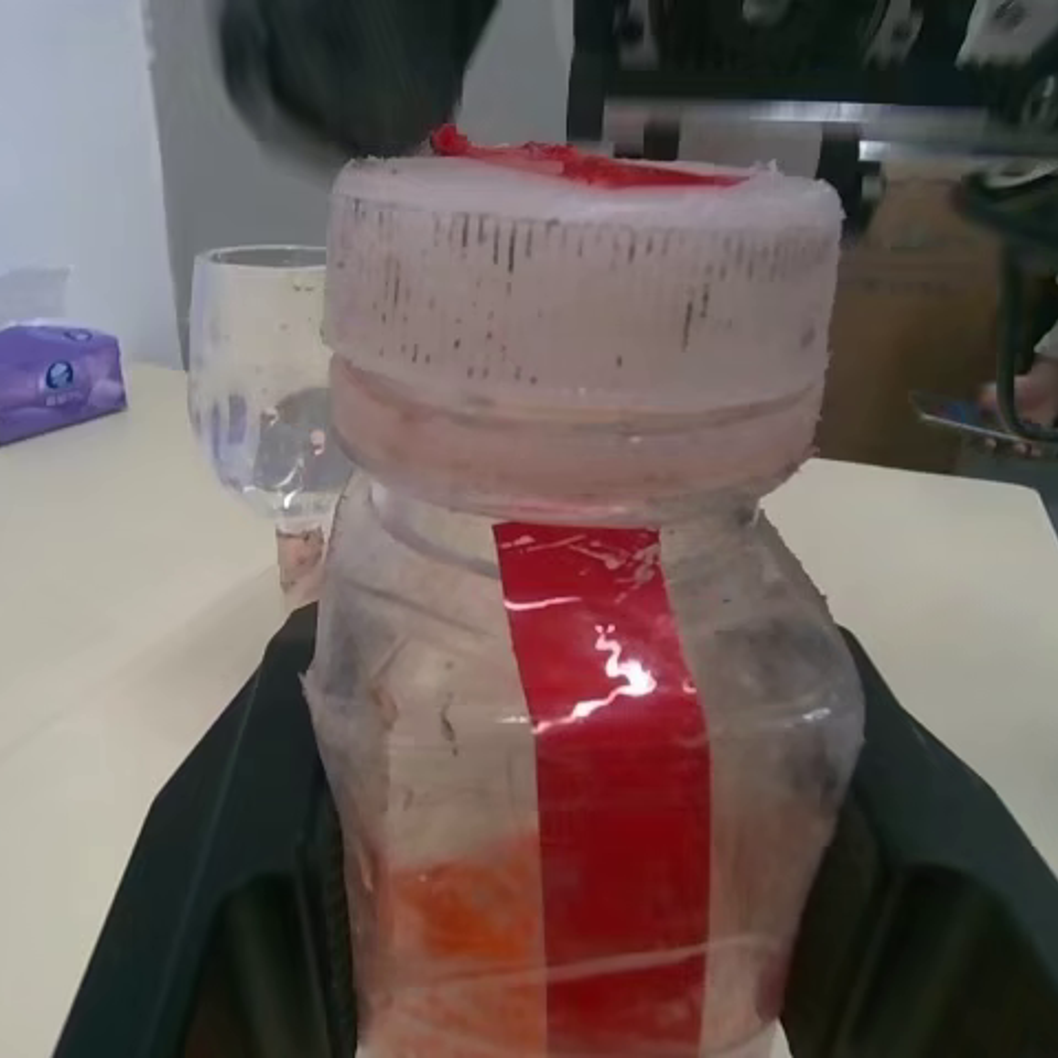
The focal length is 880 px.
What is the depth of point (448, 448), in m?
0.061
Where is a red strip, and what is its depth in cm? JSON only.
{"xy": [611, 695], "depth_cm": 5.7}
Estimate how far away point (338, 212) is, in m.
0.063
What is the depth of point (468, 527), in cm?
6.2
